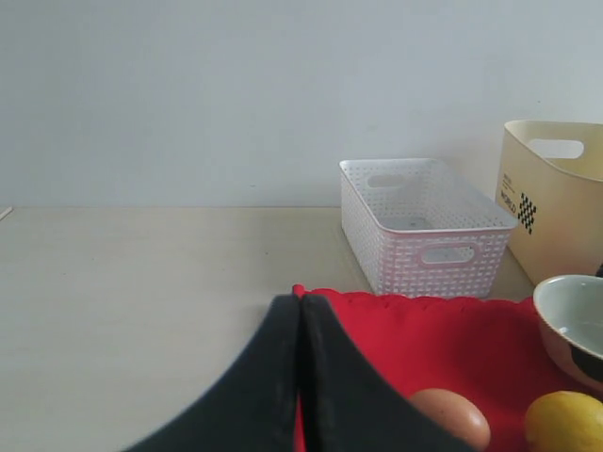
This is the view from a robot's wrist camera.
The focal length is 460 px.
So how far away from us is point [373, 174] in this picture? approx. 648 mm
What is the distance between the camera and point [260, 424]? approx. 64 mm
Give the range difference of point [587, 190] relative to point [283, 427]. approx. 379 mm
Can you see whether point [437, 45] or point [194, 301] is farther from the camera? point [437, 45]
